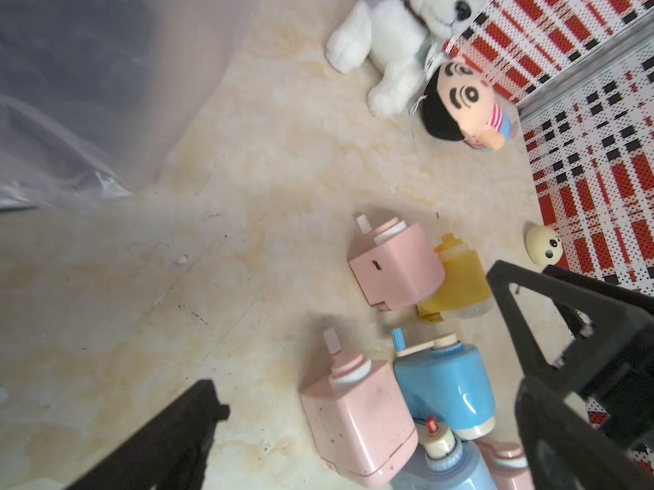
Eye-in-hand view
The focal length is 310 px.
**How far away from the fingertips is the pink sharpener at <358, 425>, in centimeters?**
14.6 centimeters

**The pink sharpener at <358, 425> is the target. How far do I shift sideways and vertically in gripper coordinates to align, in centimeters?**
0.4 centimeters left, 12.8 centimeters down

